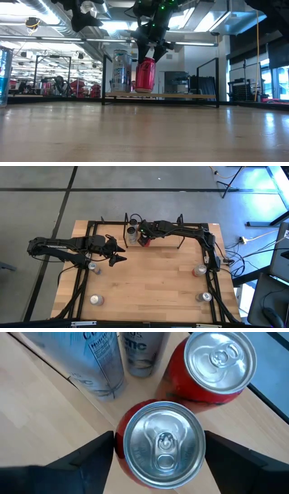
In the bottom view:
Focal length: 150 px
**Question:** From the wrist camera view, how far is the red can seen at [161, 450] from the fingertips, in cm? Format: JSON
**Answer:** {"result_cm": 2.3}

